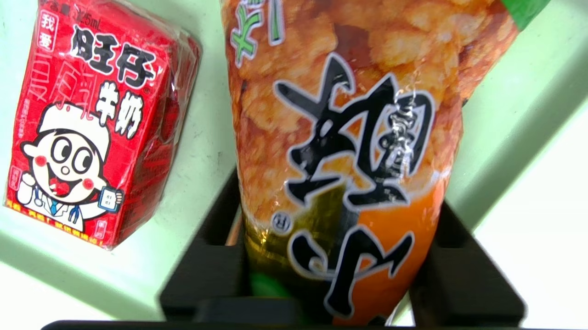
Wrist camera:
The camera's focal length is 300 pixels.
d(the surface at (x=223, y=54), the surface at (x=270, y=141)): 6.6 centimeters.
nearer item, the surface at (x=136, y=250) vs the surface at (x=223, y=54): The surface at (x=223, y=54).
range to the surface at (x=108, y=139): 10.6 centimeters.
